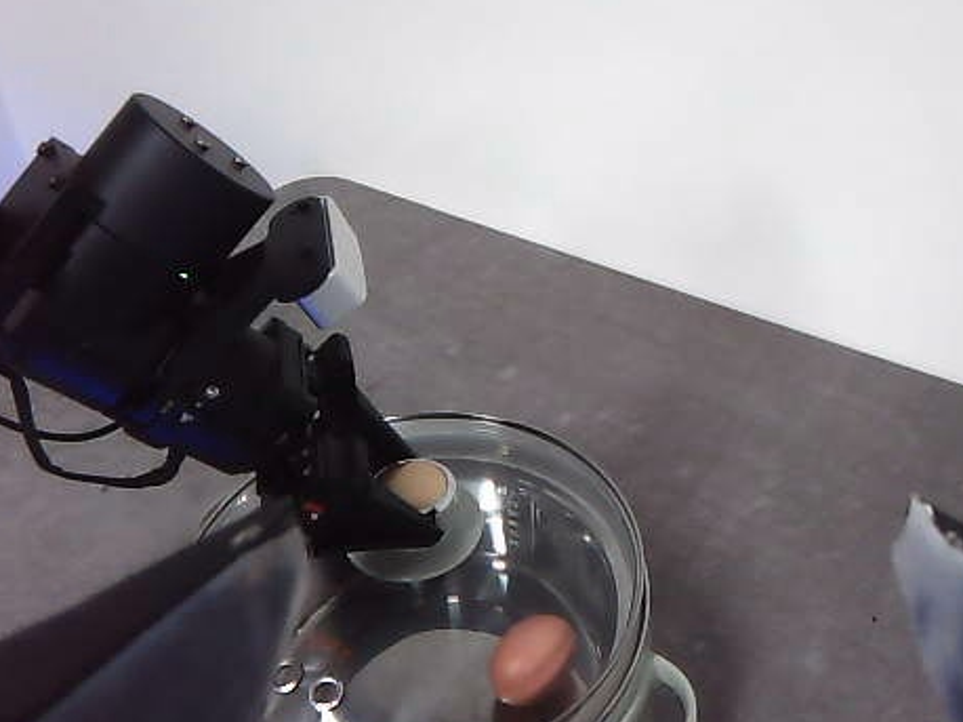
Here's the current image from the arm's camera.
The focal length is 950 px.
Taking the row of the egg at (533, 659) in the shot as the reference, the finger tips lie above it.
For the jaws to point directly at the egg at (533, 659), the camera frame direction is down.
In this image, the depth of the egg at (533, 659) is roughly 0.512 m.
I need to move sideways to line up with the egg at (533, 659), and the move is 0.037 m left.
